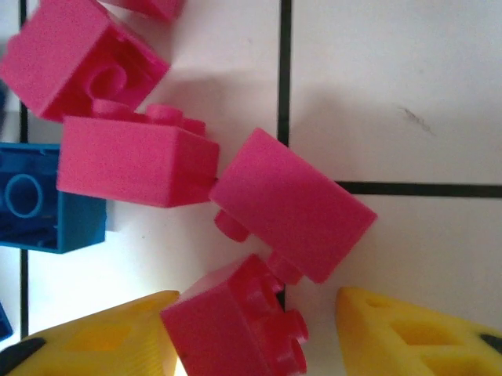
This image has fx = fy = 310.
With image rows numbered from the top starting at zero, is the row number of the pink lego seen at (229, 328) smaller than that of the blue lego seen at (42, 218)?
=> No
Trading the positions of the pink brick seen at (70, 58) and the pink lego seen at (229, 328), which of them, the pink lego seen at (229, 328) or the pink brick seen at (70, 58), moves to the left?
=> The pink lego
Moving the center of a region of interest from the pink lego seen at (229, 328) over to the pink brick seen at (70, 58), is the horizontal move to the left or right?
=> Left
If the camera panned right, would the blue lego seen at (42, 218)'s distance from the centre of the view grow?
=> Yes
